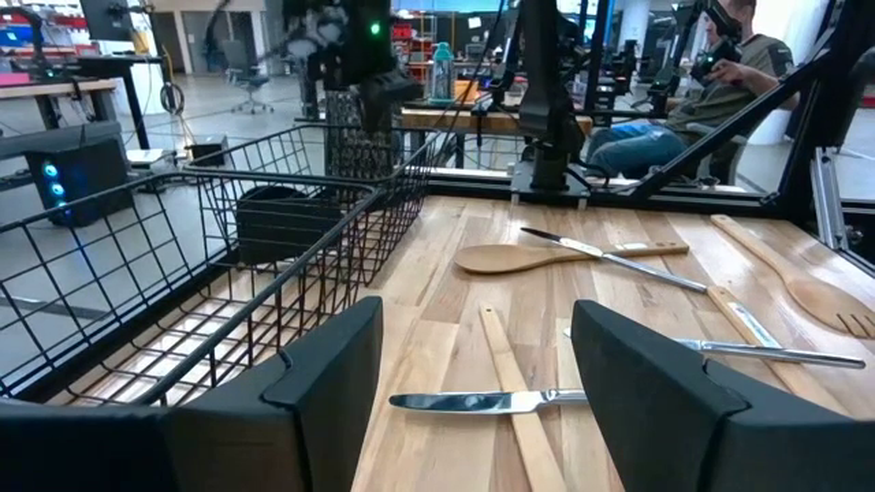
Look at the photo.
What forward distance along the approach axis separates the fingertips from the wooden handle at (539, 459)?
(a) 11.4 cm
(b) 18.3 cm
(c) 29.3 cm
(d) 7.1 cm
a
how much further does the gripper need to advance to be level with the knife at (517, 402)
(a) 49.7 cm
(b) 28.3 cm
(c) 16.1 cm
c
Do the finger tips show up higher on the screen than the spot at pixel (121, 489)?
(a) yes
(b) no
a
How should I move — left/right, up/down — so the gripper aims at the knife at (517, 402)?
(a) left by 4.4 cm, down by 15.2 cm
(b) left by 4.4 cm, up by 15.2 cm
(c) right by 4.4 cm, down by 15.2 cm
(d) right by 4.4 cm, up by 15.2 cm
c
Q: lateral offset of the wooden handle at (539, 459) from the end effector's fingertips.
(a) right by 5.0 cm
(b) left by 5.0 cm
a
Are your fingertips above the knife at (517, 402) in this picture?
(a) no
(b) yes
b
